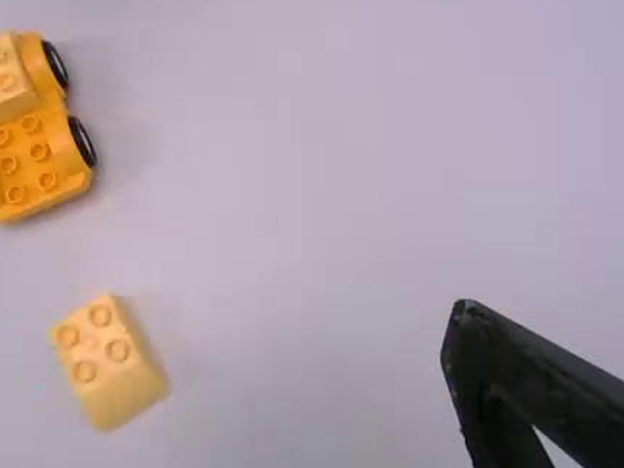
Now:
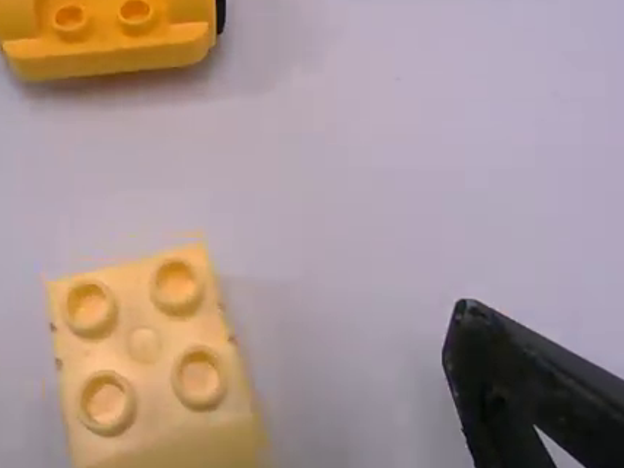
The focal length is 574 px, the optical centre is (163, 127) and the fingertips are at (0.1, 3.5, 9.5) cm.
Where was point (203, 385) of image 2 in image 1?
[119, 352]
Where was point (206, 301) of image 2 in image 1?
[113, 318]
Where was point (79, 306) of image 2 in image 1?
[63, 336]
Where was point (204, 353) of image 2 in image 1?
[116, 340]
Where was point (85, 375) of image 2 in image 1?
[72, 363]
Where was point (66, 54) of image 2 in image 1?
[20, 211]
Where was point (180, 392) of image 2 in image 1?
[110, 357]
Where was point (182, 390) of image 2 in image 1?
[111, 356]
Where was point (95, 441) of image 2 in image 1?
[83, 385]
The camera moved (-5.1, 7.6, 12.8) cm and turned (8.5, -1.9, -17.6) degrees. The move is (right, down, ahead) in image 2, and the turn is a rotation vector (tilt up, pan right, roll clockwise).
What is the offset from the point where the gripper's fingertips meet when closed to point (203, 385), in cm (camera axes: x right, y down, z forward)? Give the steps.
Same point in image 1: (119, 352)
Lens distortion: small
With the camera's turn undone = (119, 352) rotated by (-8.5, 1.9, 17.6) degrees = (52, 431)
Disparity in x = 52 - 203 = -151 px
Pixels from centre = 52 - 163 = -111 px
Depth = (focal length * move right - pixels from centre * move ahead) / disparity = (574 * (-5.1) - (-111) * 12.8) / (-151) = (-2927.4 - (-1420.8)) / (-151) = -1506.6 / (-151) = 10.0 cm
Right of the camera = (x - centre x) * depth / focal length = (203 - 163) * 10.0 / 574 = 0.7 cm
Down from the camera = (y - centre y) * depth / focal length = (385 - 127) * 10.0 / 574 = 4.5 cm
Offset = (right, down, depth) - fingertips = (0.7, 4.5, 10.0) - (0.1, 3.5, 9.5) = (0.6, 1.0, 0.5) cm
Would the fingertips close on that exact spot? maybe
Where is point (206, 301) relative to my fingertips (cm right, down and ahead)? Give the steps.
Same point in image 1: (113, 318)
Lens distortion: small
With the camera's turn undone = (113, 318) rotated by (-8.5, 1.9, 17.6) degrees = (57, 393)
Disparity in x = 57 - 206 = -149 px
Pixels from centre = 57 - 163 = -106 px
Depth = (focal length * move right - pixels from centre * move ahead) / disparity = (574 * (-5.1) - (-106) * 12.8) / (-149) = (-2927.4 - (-1356.8)) / (-149) = -1570.6 / (-149) = 10.5 cm
Right of the camera = (x - centre x) * depth / focal length = (206 - 163) * 10.5 / 574 = 0.8 cm
Down from the camera = (y - centre y) * depth / focal length = (301 - 127) * 10.5 / 574 = 3.2 cm
Offset = (right, down, depth) - fingertips = (0.8, 3.2, 10.5) - (0.1, 3.5, 9.5) = (0.7, -0.3, 1.0) cm
Would the fingertips close on that exact spot? maybe
